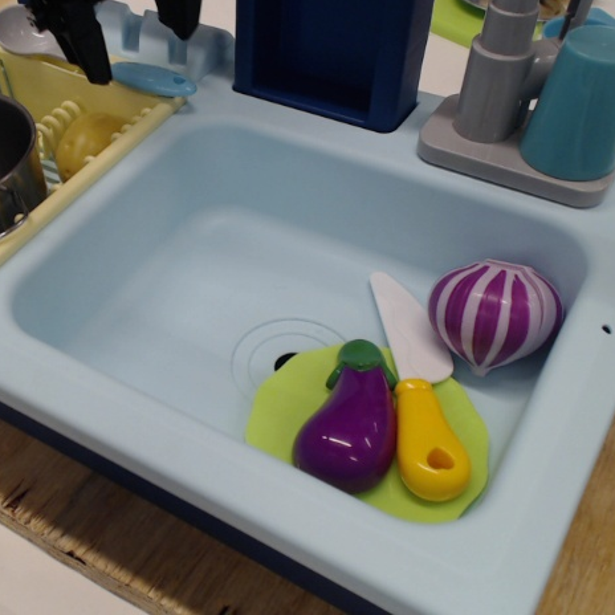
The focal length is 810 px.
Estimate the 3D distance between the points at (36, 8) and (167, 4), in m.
0.082
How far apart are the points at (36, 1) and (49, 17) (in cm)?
0.9
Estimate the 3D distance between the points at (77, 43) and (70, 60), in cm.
3.4
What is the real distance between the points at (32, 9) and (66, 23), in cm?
1.6
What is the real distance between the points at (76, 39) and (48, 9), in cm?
1.7
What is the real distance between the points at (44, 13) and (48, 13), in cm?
0.2
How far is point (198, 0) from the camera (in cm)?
40.1
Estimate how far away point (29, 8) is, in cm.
35.4
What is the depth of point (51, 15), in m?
0.360
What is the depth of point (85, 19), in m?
0.362
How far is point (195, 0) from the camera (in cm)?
39.9
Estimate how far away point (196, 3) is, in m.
0.401
